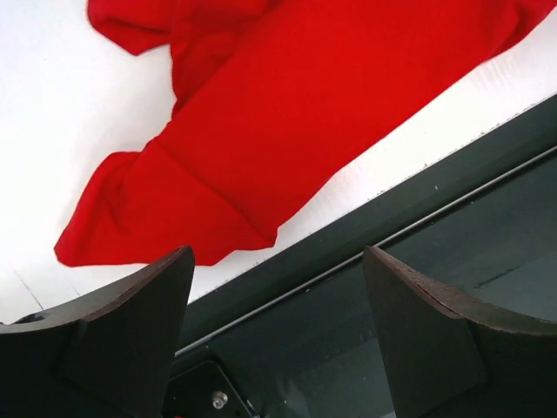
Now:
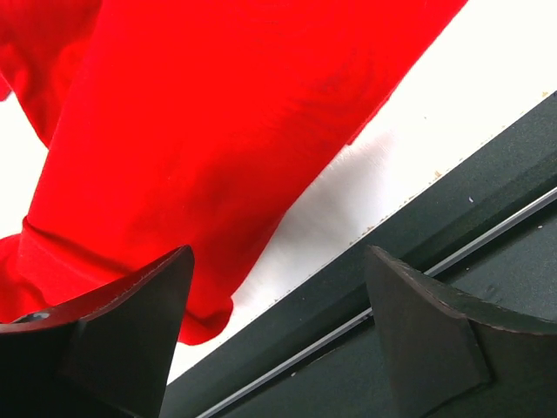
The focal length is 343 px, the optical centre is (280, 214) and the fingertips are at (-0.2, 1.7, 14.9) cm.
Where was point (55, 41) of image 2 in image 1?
[214, 30]
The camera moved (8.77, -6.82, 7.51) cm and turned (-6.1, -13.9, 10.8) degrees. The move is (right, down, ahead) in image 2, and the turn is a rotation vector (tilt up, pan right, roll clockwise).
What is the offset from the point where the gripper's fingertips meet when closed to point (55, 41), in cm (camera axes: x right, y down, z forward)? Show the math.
In image 1: (214, 30)
Lens distortion: small
Corrected for the turn = (214, 30) rotated by (6.1, 13.9, -10.8) degrees = (258, -5)
Parallax in x = 258 - 55 = 203 px
Pixels from centre = 258 - 280 = -22 px
Depth = (focal length × move right - pixels from centre × move ahead) / parallax = (343 × 8.77 - (-22) × 7.51) / 203 = (3008.11 - (-165.22)) / 203 = 3173.33 / 203 = 15.6 cm
Right of the camera ≈ -10.4 cm
Down from the camera ≈ -7.9 cm
Offset = (right, down, depth) - fingertips = (-10.4, -7.9, 15.6) - (-0.2, 1.7, 14.9) = (-10.2, -9.6, 0.7) cm
Would closing now pinch that exact spot? no
